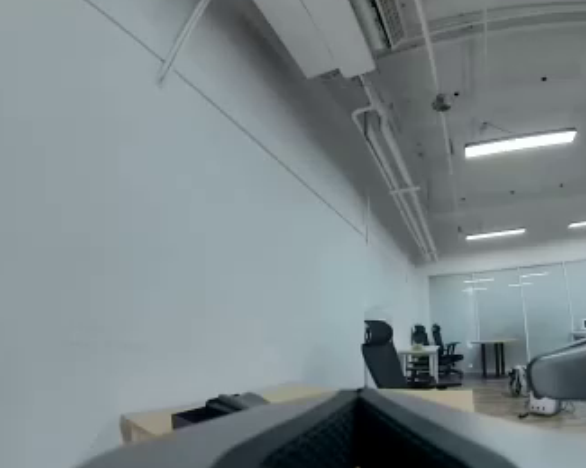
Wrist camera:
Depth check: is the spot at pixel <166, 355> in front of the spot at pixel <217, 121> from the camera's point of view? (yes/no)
Yes.
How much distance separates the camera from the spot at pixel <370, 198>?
3.30 meters.
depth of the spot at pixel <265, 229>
1.54 meters.
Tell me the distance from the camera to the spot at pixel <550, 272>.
3.63 meters.
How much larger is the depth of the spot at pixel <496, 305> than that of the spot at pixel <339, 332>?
1.99 meters.
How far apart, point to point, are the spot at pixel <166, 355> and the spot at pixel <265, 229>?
0.83 meters.
